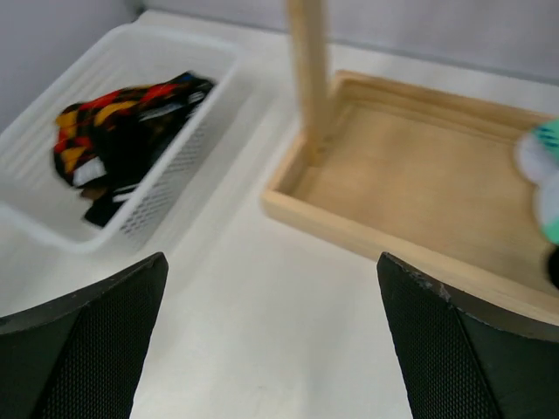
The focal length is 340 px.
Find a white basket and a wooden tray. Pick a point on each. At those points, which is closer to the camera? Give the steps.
White basket: pixel (134, 54), depth ≈ 56.5 cm
Wooden tray: pixel (416, 181), depth ≈ 43.7 cm
Compare the depths: 43.7 < 56.5
Closer to the camera: wooden tray
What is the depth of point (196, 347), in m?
0.386
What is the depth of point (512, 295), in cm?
31.2
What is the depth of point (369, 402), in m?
0.332
